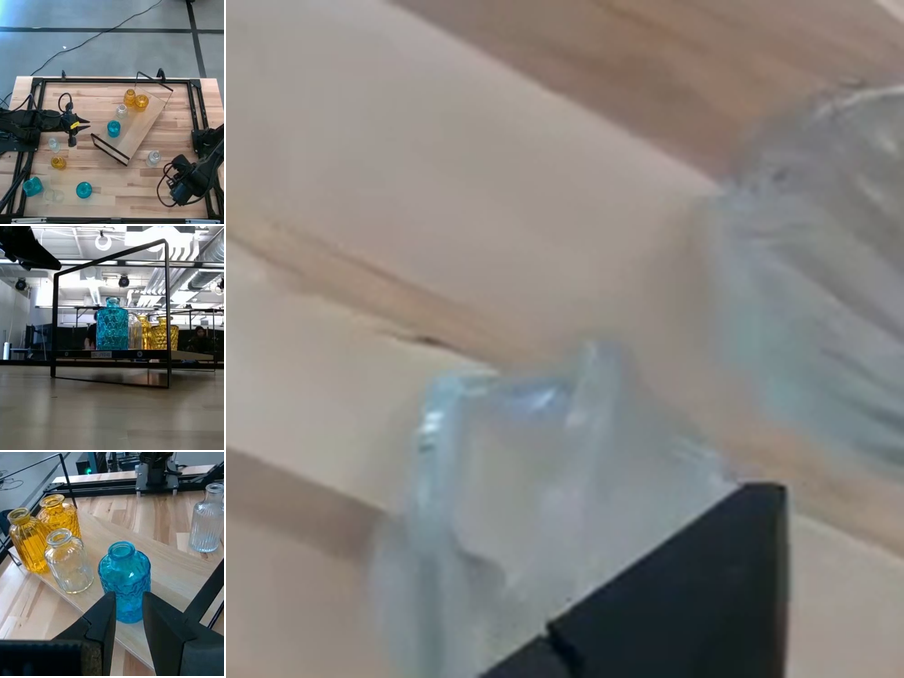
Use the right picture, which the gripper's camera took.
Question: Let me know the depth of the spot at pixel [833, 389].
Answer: 237 mm from the camera.

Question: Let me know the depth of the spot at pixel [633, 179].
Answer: 230 mm from the camera.

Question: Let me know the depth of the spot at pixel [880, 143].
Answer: 224 mm from the camera.

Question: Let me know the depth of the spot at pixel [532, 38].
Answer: 223 mm from the camera.

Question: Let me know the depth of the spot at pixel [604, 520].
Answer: 249 mm from the camera.

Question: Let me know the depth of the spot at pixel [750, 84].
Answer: 224 mm from the camera.

